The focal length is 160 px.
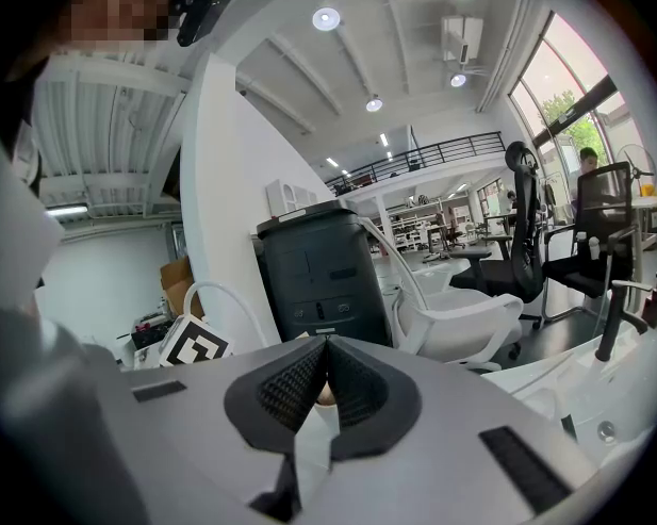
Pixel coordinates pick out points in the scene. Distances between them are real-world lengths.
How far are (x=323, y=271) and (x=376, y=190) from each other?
16.854 ft

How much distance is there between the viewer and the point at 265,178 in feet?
6.569

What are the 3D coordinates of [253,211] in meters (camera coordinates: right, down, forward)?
(-0.892, -0.610, 1.778)

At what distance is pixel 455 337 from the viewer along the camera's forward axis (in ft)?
1.344

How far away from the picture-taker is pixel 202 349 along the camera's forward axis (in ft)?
0.439

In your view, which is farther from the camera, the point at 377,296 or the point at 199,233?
the point at 377,296

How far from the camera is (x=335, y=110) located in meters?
4.032

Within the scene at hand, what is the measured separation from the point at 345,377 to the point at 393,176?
589.3 cm

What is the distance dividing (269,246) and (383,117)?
20.314 ft

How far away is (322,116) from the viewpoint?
4257 millimetres

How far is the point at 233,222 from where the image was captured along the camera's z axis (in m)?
0.642

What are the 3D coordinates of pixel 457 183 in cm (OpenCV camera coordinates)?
(432.7, -264.1, 420.8)

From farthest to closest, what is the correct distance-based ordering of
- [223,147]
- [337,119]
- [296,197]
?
[337,119] > [296,197] > [223,147]

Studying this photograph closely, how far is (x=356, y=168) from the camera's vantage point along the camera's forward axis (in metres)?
5.723

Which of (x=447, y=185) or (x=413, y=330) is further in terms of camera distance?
(x=447, y=185)

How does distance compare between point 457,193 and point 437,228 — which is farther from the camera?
point 457,193

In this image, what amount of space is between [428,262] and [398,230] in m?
2.096

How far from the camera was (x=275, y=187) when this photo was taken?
1943 mm

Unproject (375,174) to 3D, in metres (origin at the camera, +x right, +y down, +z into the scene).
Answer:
(1.619, -3.062, 5.031)

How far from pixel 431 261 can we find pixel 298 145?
19.191 feet

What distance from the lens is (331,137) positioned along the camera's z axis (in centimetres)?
498.2

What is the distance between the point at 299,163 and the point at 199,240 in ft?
9.658

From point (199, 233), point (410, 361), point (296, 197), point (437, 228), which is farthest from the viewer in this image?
point (437, 228)
